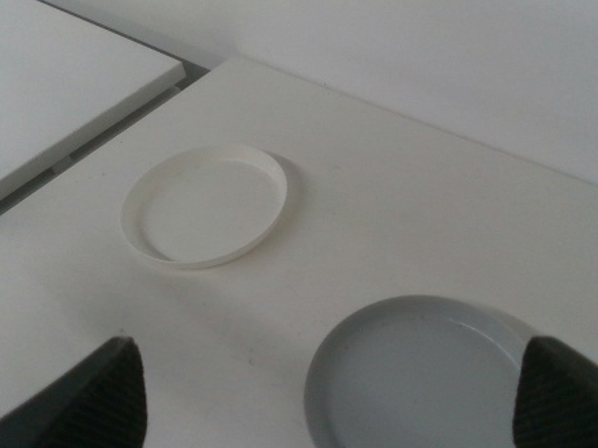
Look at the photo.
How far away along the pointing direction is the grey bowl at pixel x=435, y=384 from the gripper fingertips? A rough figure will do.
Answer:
I'd say 33 centimetres.
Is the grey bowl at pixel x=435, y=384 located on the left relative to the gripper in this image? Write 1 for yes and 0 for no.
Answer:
0
